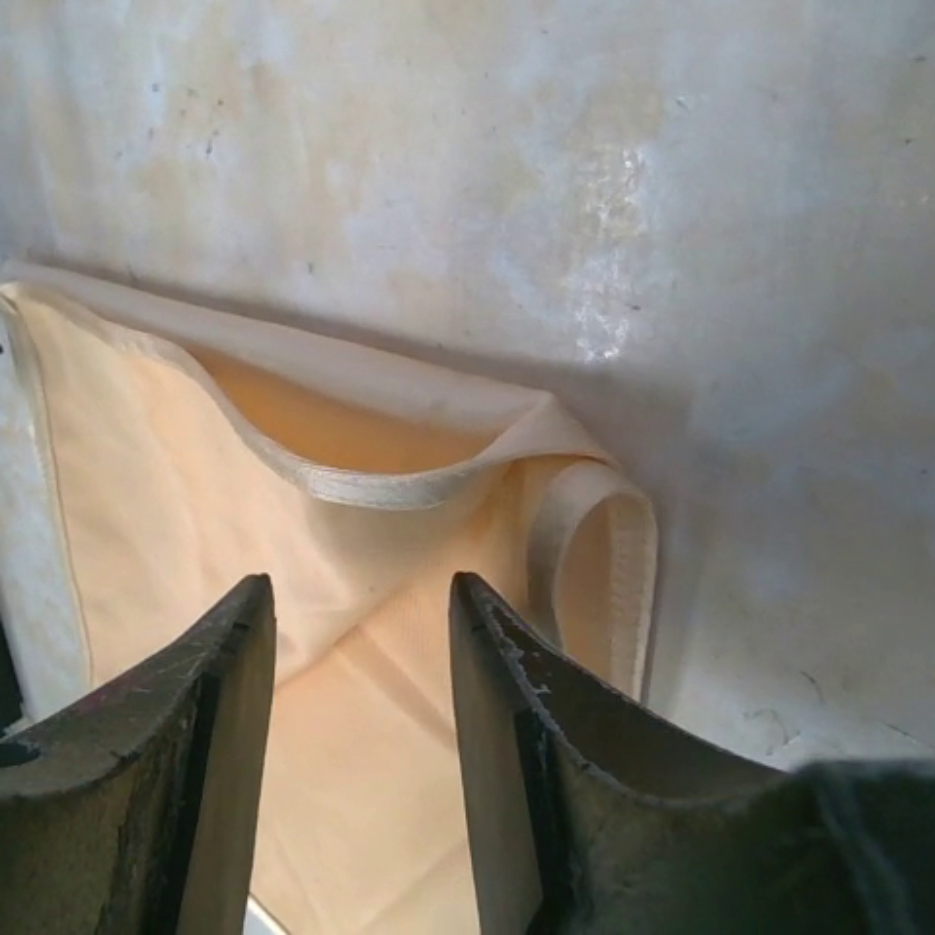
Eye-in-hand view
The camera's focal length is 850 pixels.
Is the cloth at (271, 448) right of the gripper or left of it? Left.
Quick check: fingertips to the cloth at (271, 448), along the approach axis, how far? 24 millimetres.
